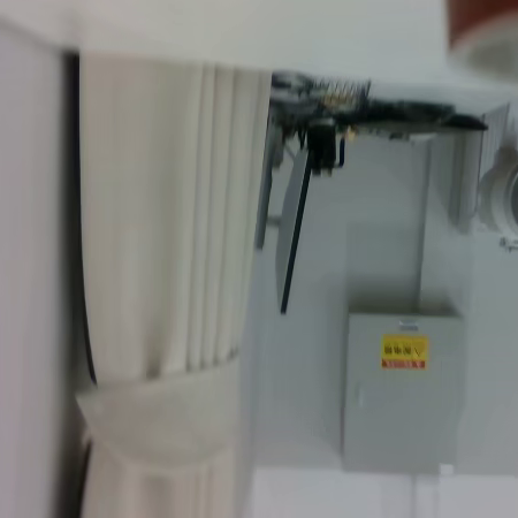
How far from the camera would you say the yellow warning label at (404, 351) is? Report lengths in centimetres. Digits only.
214.7
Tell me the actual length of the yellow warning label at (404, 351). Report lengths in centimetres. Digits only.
13.8
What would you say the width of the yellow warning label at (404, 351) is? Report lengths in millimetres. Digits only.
97
